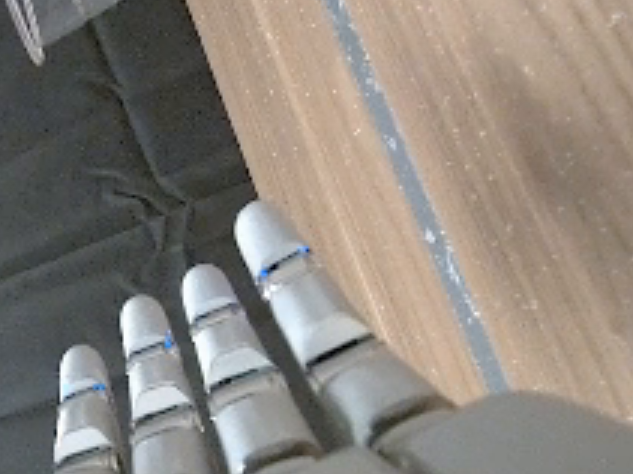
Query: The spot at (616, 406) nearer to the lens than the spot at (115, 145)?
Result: Yes
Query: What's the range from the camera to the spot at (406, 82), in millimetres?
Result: The camera's distance to the spot at (406, 82) comes out to 283 mm.
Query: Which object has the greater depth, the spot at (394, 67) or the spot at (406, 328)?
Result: Between the spot at (406, 328) and the spot at (394, 67), the one that lies farther from the camera is the spot at (406, 328).
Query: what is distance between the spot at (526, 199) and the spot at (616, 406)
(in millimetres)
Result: Going straight from the spot at (526, 199) to the spot at (616, 406) covers 58 mm.
